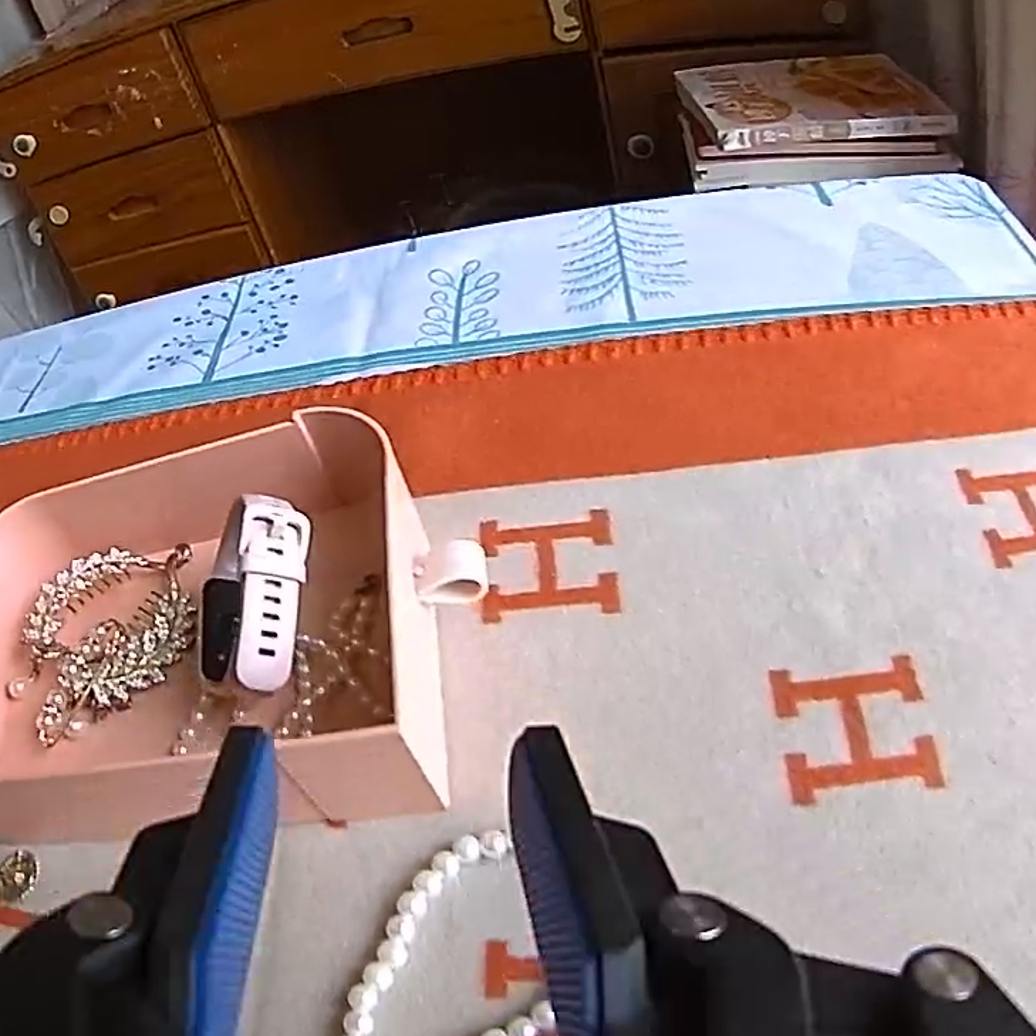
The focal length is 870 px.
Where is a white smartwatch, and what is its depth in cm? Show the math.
Pixel: (260, 597)
Edge pixels: (239, 688), (267, 495)
Span in pixels = sqrt((267 - 239)^2 + (688 - 495)^2) = 195 px
Physical span ≈ 5.7 cm
Distance = focal length * physical span / span in pixels = 870 * 5.7 / 195 = 25.4 cm
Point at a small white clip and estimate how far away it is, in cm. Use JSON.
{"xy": [454, 570], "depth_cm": 25.7}
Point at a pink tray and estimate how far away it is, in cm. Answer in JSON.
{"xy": [388, 766], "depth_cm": 21.9}
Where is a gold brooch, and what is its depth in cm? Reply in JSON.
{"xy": [14, 871], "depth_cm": 25.7}
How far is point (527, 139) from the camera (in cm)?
128.8
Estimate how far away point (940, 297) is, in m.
0.32
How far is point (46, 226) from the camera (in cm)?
118.4
